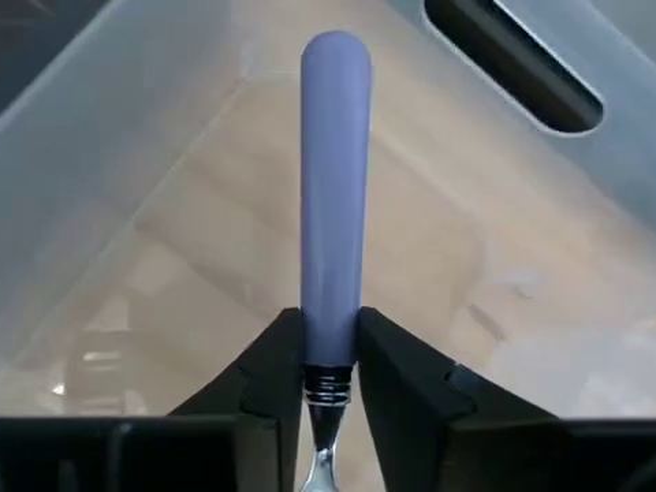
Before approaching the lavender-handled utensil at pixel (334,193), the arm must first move 2 millimetres to the left and 32 millimetres up.
